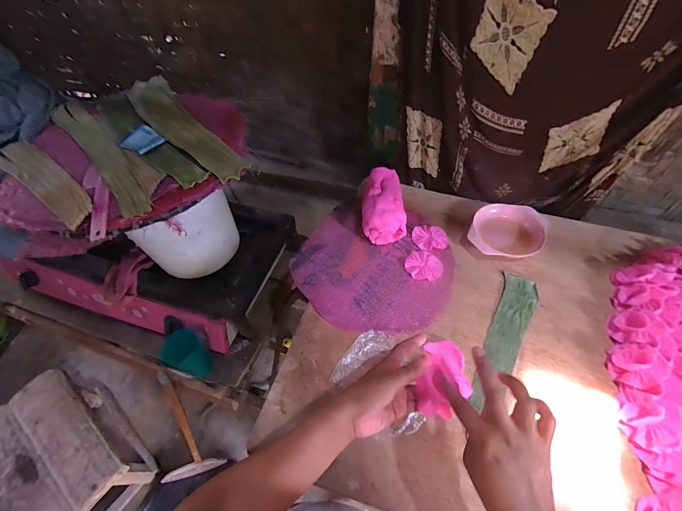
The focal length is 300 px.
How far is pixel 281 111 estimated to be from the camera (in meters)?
0.94

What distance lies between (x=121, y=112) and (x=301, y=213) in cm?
60.3

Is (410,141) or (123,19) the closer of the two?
(410,141)

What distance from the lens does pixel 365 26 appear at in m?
0.69

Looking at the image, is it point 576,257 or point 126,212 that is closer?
point 126,212

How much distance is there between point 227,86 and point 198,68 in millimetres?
88

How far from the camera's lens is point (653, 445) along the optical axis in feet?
1.43

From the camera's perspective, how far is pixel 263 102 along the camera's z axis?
3.068 ft

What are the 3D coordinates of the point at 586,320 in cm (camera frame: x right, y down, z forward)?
(46.0, 12.2, 56.8)

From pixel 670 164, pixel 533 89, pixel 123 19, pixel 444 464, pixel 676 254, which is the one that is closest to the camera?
pixel 444 464

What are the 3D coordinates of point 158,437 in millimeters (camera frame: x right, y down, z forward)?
(-868, 864, 1441)

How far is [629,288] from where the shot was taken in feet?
1.92

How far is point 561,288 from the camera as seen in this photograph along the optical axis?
609 millimetres

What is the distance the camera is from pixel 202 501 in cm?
31.7

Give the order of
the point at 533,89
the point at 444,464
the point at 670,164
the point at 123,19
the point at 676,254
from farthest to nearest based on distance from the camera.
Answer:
the point at 123,19 > the point at 670,164 > the point at 676,254 > the point at 533,89 > the point at 444,464

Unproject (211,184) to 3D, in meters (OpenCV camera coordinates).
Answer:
(-0.209, -0.115, 0.488)

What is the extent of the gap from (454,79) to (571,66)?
18.9 cm

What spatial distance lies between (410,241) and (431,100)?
292 mm

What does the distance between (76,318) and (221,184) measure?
735 millimetres

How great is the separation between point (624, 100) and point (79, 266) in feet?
4.47

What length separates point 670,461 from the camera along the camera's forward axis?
0.42 m

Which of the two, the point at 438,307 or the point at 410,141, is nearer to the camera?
the point at 438,307

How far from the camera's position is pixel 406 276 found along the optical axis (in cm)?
61.5
